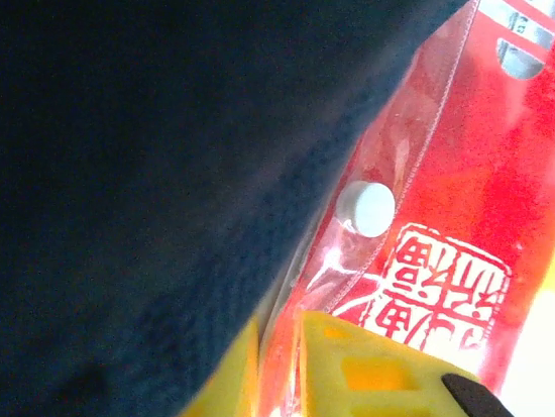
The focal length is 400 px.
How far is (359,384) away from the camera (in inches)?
2.89

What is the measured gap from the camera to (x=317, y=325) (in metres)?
0.081

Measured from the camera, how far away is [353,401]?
5.7 cm

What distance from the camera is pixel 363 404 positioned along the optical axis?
0.188 ft

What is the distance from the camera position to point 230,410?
5.7cm

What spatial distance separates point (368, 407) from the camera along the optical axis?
0.188 ft

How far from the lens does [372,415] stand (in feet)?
0.189

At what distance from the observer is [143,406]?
5.7 cm

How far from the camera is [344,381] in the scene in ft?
0.205

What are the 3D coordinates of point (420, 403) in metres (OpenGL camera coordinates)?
(0.021, -0.028, -0.057)
